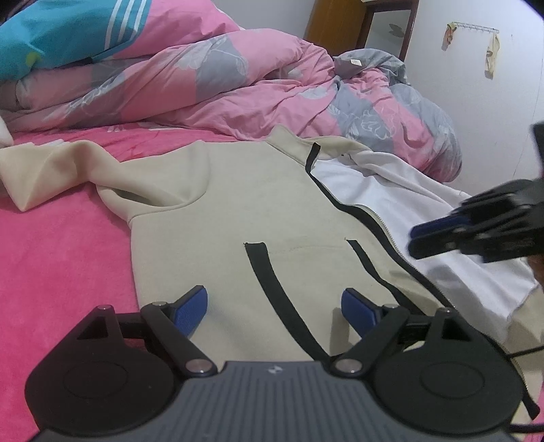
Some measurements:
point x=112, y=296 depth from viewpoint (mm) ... 125
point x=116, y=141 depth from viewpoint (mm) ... 343
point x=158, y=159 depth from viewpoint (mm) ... 296
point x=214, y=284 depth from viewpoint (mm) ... 153
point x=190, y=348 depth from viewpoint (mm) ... 67
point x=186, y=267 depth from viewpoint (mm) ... 156
